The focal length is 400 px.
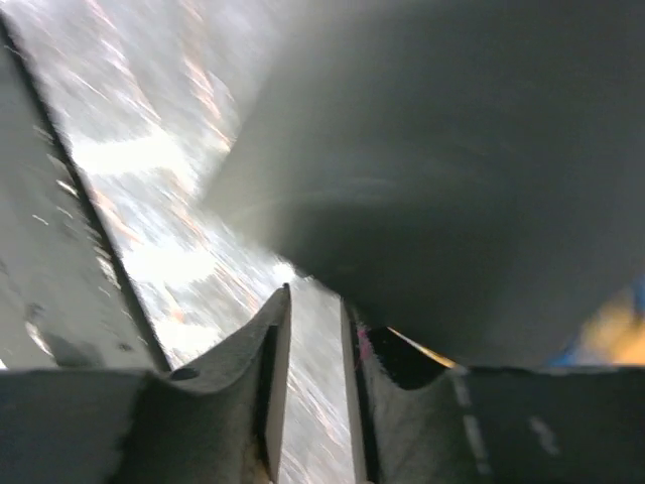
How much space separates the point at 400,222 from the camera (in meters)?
0.137

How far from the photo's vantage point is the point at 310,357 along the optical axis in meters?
0.182

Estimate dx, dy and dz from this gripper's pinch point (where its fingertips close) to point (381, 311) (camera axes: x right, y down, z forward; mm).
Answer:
(27, 7, 11)

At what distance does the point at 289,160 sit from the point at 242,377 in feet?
0.272

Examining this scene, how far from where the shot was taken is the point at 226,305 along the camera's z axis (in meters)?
0.177

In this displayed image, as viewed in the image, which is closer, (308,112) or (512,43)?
(512,43)

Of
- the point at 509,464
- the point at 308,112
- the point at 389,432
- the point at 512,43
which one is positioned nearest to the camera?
the point at 509,464

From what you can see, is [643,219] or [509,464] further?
[643,219]

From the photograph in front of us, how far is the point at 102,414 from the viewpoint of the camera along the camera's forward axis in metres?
0.032

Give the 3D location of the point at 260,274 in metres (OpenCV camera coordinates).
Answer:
(-0.025, 0.013, 0.164)

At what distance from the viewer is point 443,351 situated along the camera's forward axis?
6.39 inches

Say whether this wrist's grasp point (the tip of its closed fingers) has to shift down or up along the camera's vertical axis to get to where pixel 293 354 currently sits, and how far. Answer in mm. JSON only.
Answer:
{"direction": "down", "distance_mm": 31}

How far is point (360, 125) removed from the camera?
123 mm

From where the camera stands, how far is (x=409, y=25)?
106 mm

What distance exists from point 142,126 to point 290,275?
78 mm

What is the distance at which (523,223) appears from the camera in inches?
5.02

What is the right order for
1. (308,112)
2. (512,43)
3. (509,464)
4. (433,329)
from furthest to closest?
1. (433,329)
2. (308,112)
3. (512,43)
4. (509,464)

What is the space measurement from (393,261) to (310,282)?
35 millimetres

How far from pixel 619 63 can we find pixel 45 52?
176 millimetres

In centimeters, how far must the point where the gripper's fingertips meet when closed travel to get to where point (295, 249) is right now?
2.0

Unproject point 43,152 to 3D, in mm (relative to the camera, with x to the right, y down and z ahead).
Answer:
(-110, -36, 155)

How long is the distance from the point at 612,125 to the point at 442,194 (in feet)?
0.160

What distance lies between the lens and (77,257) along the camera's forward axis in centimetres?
18.1

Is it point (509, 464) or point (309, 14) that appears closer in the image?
point (509, 464)

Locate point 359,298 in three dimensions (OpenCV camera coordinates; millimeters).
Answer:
(16, 22, 159)

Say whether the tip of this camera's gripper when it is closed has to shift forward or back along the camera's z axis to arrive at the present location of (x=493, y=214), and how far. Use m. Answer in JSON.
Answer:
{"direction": "back", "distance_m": 0.021}

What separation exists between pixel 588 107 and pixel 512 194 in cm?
3.0
